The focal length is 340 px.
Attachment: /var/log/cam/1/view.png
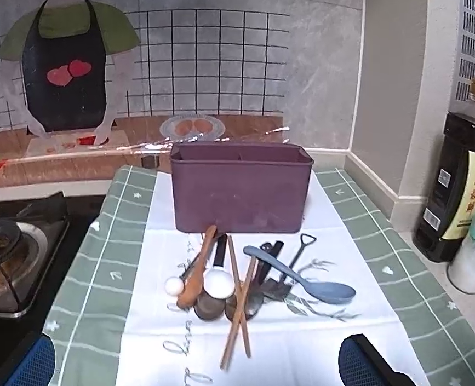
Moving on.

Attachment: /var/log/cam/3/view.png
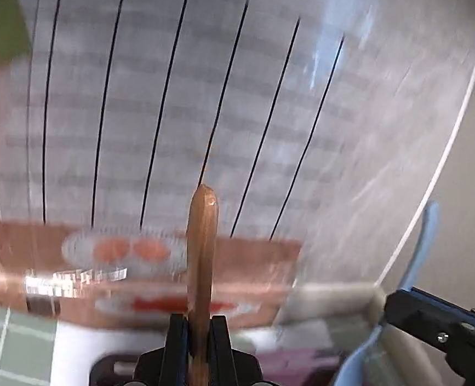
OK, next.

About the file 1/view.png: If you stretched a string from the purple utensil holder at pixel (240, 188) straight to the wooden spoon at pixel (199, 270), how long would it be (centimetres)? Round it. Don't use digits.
Twelve centimetres
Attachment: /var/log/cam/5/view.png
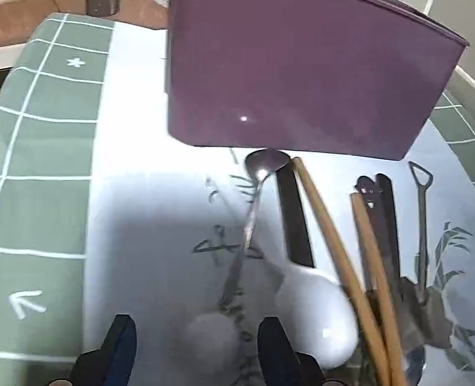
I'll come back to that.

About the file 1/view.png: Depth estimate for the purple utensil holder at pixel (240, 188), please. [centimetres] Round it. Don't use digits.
Forty-four centimetres
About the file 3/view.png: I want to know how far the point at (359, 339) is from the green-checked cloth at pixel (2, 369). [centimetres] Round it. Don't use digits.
Thirty-eight centimetres
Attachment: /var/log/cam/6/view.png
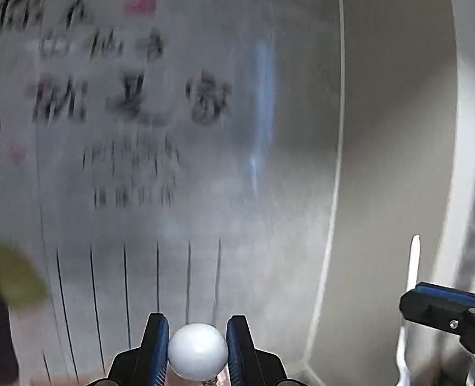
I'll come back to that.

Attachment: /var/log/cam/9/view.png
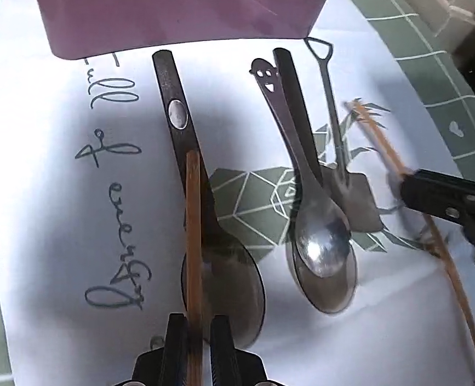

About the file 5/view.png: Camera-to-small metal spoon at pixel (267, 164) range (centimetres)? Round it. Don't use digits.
Twenty centimetres
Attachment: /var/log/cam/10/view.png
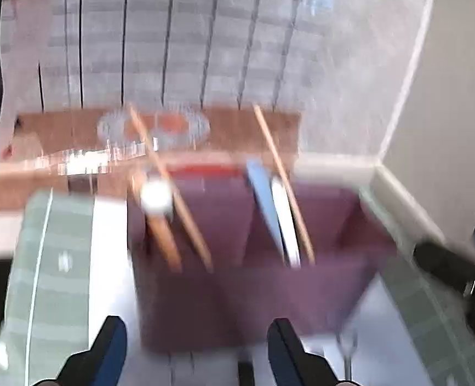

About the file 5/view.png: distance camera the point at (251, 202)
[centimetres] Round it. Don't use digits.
Eighteen centimetres
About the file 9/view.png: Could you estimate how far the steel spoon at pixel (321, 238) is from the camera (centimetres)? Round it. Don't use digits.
Sixteen centimetres
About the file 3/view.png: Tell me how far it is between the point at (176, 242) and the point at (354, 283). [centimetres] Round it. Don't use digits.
Twenty-four centimetres
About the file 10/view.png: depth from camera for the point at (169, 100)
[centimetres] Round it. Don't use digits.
Thirty-three centimetres
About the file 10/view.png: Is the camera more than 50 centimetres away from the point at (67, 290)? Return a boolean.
False
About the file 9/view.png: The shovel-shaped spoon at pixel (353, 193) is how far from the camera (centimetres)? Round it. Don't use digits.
Eighteen centimetres
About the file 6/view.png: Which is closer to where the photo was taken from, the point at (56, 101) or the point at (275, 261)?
The point at (56, 101)
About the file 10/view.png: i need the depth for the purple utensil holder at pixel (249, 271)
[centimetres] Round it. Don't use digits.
Nineteen centimetres
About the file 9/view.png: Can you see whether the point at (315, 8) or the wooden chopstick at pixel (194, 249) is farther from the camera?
The point at (315, 8)
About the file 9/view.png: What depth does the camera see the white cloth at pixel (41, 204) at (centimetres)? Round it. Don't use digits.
Fourteen centimetres
